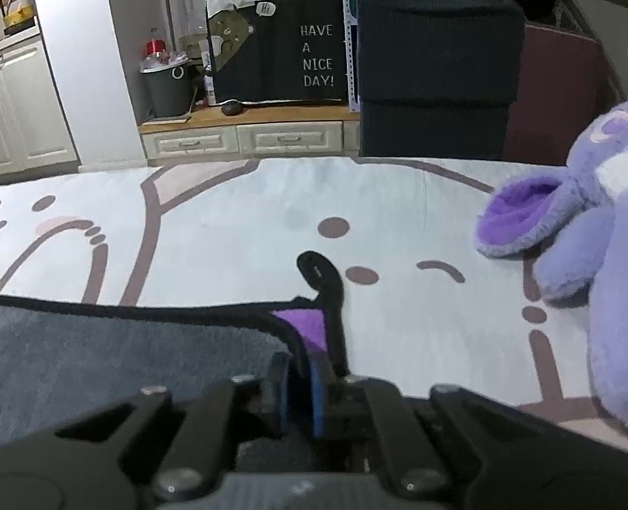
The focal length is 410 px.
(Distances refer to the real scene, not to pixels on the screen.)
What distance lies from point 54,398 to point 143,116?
1.99m

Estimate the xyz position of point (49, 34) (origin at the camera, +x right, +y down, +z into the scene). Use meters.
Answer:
(-1.269, -1.089, 1.480)

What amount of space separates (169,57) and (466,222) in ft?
6.30

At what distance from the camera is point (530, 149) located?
1475 mm

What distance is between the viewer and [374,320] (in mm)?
195

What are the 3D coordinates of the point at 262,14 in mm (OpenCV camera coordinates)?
(-216, -1040, 1544)

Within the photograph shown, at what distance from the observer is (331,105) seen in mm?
1797

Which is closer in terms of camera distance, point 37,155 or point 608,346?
point 608,346

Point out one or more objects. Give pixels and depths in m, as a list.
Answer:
- dark chair [438,75]: 0.816 m

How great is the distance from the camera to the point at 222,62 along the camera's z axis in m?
1.71

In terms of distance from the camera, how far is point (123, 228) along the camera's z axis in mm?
269

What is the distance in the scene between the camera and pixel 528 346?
17.5 centimetres

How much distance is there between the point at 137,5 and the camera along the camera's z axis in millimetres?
1619

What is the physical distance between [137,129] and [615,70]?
233.4cm

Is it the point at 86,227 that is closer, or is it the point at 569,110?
the point at 86,227

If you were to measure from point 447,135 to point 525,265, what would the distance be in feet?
2.56

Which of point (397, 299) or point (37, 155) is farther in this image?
point (37, 155)

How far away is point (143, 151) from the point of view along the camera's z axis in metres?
1.91
